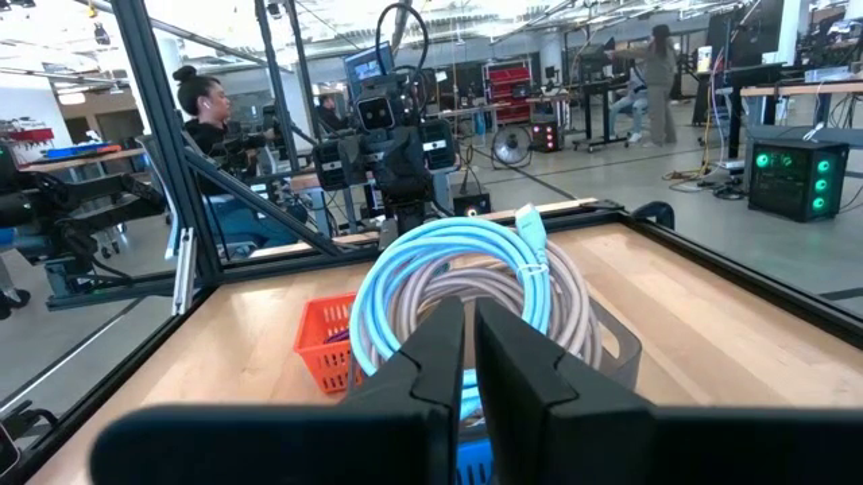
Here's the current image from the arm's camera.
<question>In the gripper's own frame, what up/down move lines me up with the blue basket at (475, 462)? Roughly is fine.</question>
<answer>down: 17 cm</answer>
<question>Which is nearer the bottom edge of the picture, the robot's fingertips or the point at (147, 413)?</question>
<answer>the point at (147, 413)</answer>
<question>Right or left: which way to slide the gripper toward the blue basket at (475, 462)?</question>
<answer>right</answer>
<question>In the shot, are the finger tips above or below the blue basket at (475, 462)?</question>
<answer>above</answer>
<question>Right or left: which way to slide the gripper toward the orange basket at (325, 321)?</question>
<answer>left</answer>
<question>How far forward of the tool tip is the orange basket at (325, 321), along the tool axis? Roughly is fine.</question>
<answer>approximately 33 cm</answer>
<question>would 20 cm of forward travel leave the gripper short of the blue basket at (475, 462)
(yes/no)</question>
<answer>no</answer>
